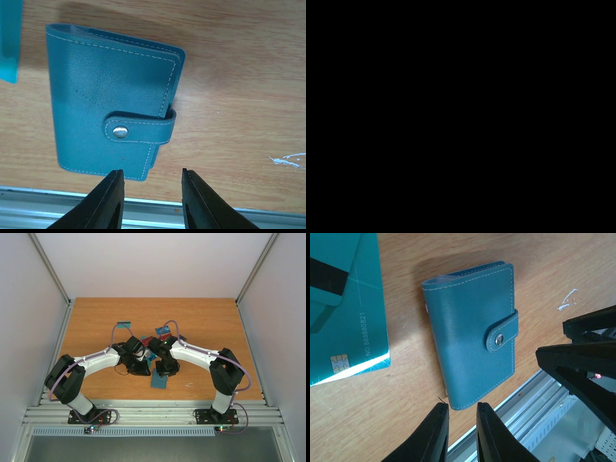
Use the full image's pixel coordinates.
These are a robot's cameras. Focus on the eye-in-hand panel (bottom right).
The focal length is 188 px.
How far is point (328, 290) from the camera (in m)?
0.092
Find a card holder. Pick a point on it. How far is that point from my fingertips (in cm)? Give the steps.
Where the fingertips would meet: at (462, 412), depth ≈ 9.5 cm
Card holder: at (472, 333), depth ≈ 13.4 cm
Ahead = object depth - fingertip depth = 13.4 - 9.5 = 3.9 cm
Right of the fingertips ≈ 0.7 cm
Down from the fingertips ≈ -4.3 cm
Distance = √(ahead² + right² + down²) = √(3.9² + 0.7² + (-4.3)²) = 5.8 cm
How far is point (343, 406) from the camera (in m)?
0.117
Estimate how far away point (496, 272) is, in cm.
13.0
